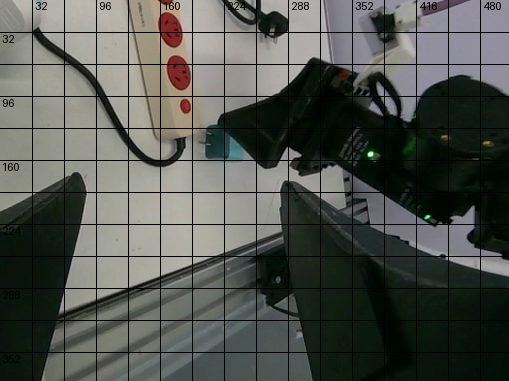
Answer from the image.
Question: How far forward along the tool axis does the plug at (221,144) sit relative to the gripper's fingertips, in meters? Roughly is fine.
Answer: approximately 0.22 m

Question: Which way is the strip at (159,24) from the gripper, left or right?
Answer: left

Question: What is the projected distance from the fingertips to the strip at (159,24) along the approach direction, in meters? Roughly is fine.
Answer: approximately 0.26 m

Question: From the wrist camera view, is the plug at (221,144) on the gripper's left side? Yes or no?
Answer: no

